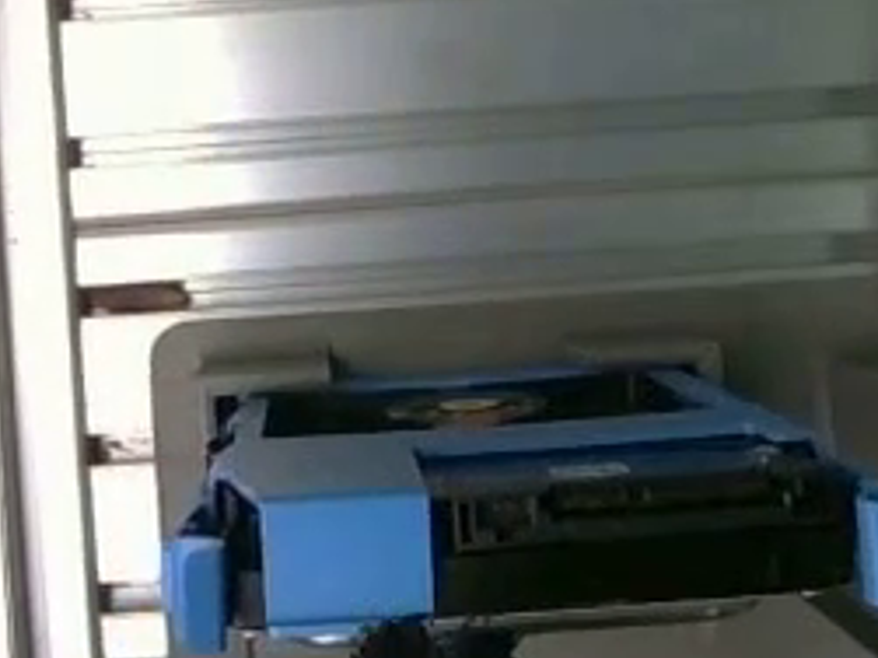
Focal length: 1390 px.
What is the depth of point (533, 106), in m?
0.38
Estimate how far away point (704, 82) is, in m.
0.38
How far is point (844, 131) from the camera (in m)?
0.38
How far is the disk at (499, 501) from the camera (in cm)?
22.3
